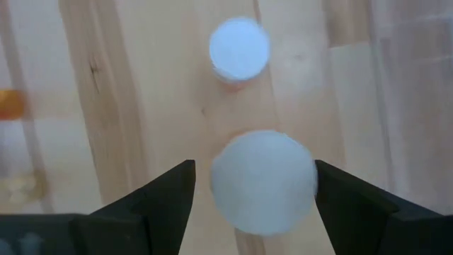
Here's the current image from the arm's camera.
- Width across the small bottle, please.
a. 2.7 centimeters
b. 1.3 centimeters
c. 12.4 centimeters
d. 5.8 centimeters
- a.
- What's the 3D distance the white cap at (263, 181) to the small bottle at (239, 48)?
a. 3.2 centimeters
b. 6.1 centimeters
- b.
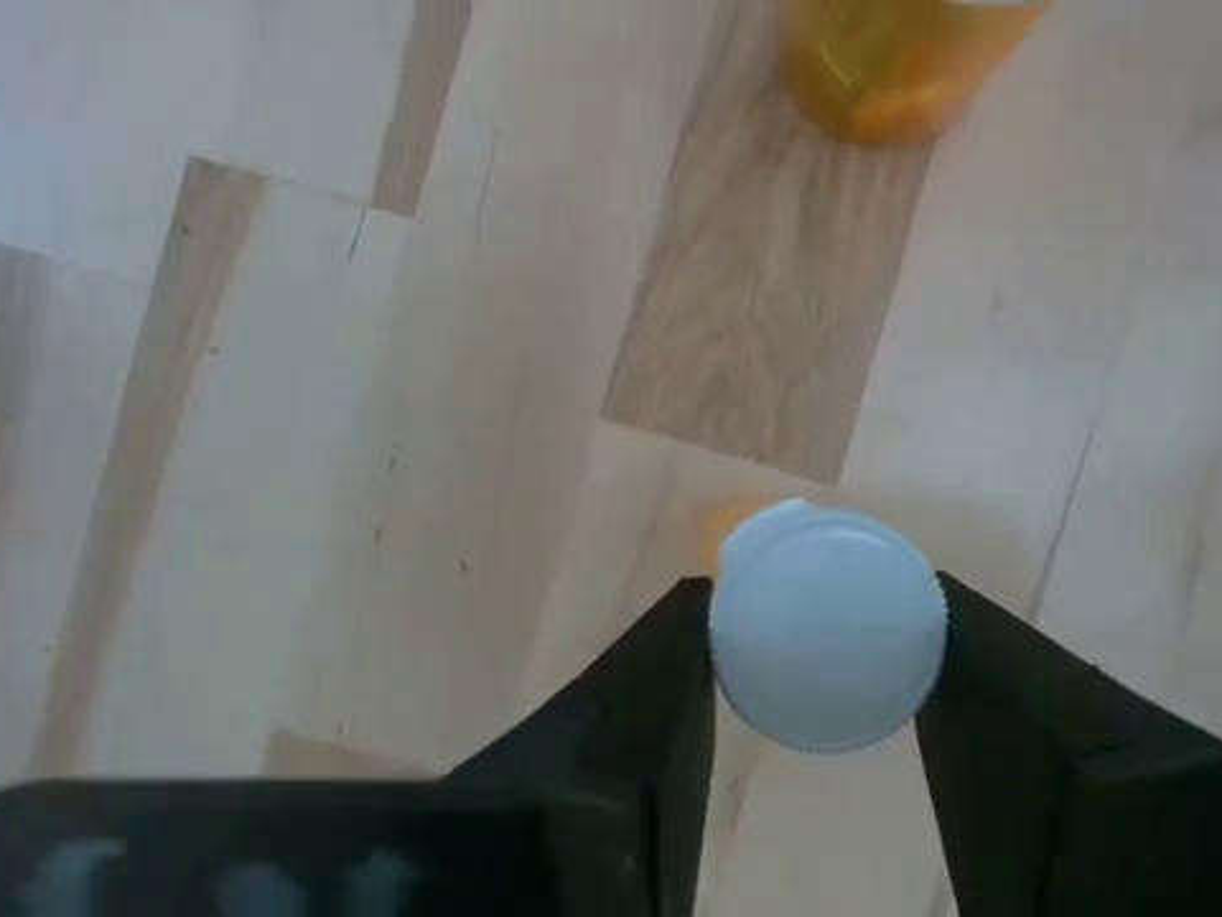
- Width across the small medicine bottle, please. Give it in cm.
- 2.5 centimeters
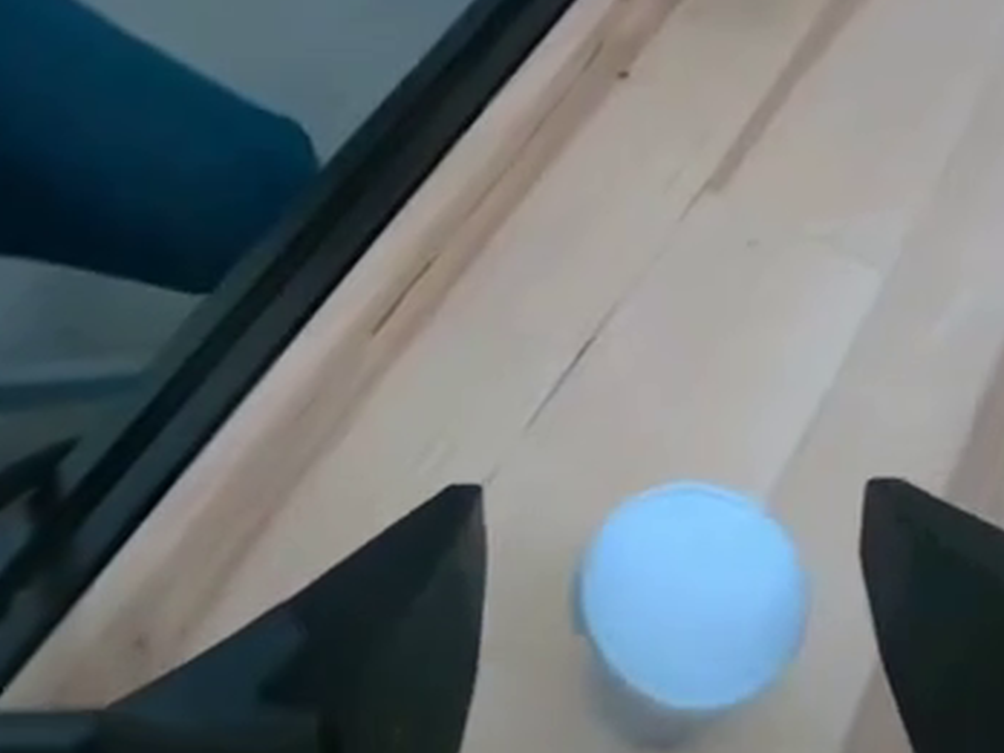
- Width across the round white cap, please. Give it in cm.
- 2.6 centimeters
